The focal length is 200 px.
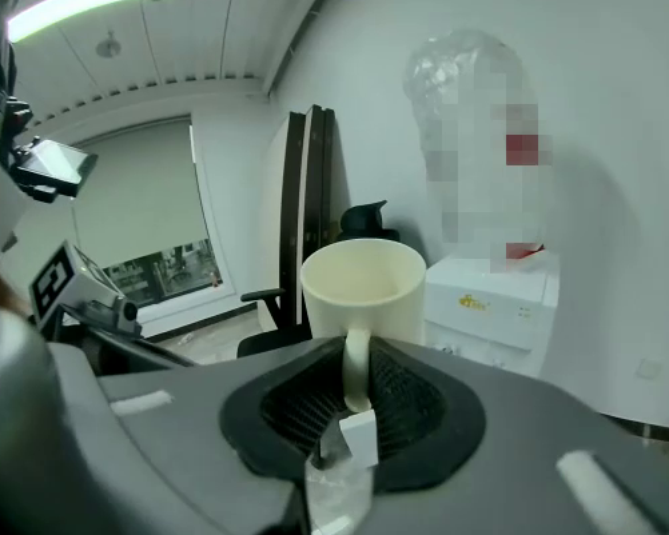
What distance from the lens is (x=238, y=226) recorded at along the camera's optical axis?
2.24 m

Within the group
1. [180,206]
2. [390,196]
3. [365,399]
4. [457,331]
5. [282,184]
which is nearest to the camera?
[365,399]

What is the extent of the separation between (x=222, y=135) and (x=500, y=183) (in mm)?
2749

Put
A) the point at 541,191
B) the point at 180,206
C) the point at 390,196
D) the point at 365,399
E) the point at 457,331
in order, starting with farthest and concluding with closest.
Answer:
the point at 180,206 > the point at 390,196 > the point at 457,331 > the point at 541,191 > the point at 365,399

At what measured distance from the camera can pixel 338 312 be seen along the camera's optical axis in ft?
0.37

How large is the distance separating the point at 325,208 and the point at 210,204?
160.6cm

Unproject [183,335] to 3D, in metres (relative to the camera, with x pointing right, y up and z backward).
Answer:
(-1.908, -0.881, -2.266)

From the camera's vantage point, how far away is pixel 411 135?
782 mm

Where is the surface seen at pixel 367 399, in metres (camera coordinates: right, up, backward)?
(0.017, -0.074, -0.103)

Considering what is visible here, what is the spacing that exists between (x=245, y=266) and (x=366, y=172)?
72.18 inches

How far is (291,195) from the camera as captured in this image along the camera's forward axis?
1.25 metres

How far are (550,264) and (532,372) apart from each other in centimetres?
22.4

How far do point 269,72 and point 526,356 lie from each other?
9.745 ft

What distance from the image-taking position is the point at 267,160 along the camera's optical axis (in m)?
1.60

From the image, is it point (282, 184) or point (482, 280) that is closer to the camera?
point (482, 280)

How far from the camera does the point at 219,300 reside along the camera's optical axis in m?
2.38

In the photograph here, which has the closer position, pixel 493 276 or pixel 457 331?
pixel 493 276

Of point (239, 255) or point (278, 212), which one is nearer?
point (278, 212)

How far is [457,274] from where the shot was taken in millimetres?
377

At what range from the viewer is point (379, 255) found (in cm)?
13.6

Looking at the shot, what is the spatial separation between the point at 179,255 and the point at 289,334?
2.04 metres

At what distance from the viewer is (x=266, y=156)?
1.67 metres

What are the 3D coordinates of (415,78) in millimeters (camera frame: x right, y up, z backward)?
(172, 429, -317)
